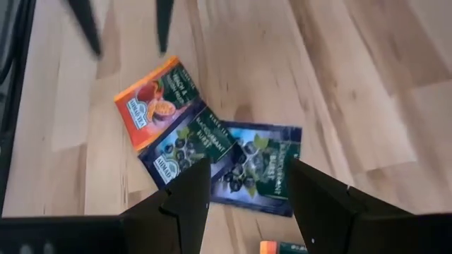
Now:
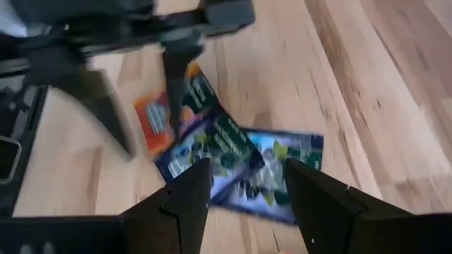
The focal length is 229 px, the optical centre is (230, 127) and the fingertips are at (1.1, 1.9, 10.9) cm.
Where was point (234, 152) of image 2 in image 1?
[216, 146]
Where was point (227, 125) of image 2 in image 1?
[208, 120]
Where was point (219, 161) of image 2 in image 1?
[203, 156]
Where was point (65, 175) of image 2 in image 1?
[50, 174]
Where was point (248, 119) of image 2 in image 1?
[229, 112]
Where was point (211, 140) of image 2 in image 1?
[194, 135]
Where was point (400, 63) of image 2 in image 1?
[374, 52]
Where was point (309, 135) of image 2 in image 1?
[288, 128]
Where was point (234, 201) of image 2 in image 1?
[218, 193]
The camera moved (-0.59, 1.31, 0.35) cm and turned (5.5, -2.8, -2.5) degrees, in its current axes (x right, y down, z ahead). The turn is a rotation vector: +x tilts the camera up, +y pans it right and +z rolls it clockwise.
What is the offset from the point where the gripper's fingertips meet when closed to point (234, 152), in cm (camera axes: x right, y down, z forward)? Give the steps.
Same point in image 1: (216, 146)
Lens distortion: small
Corrected for the turn = (216, 146) rotated by (-5.5, 2.8, 2.5) degrees = (226, 168)
Shift in y = 168 − 152 = 16 px
Pixels from centre = 168 − 127 = 41 px
Depth = (focal length × move down − pixels from centre × move ahead) / shift = (229 × 1.31 − 41 × 0.35) / 16 = (299.99 − 14.35) / 16 = 285.64 / 16 = 17.9 cm
Right of the camera = (x − centre x) × depth / focal length = (234 − 230) × 17.9 / 229 = 0.3 cm
Down from the camera = (y − centre y) × depth / focal length = (152 − 127) × 17.9 / 229 = 2.0 cm
Offset = (right, down, depth) − fingertips = (0.3, 2.0, 17.9) − (1.1, 1.9, 10.9) = (-0.8, 0.1, 7.0) cm
Between the fingers? no
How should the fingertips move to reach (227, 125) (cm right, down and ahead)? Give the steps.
Same point in image 1: (208, 120)
Lens distortion: small
Corrected for the turn = (208, 120) rotated by (-5.5, 2.8, 2.5) degrees = (219, 141)
Shift in y = 141 − 125 = 16 px
Pixels from centre = 141 − 127 = 14 px
Depth = (focal length × move down − pixels from centre × move ahead) / shift = (229 × 1.31 − 14 × 0.35) / 16 = (299.99 − 4.9) / 16 = 295.09 / 16 = 18.4 cm
Right of the camera = (x − centre x) × depth / focal length = (227 − 230) × 18.4 / 229 = -0.2 cm
Down from the camera = (y − centre y) × depth / focal length = (125 − 127) × 18.4 / 229 = -0.2 cm
Offset = (right, down, depth) − fingertips = (-0.2, -0.2, 18.4) − (1.1, 1.9, 10.9) = (-1.3, -2.1, 7.5) cm
Between the fingers? no
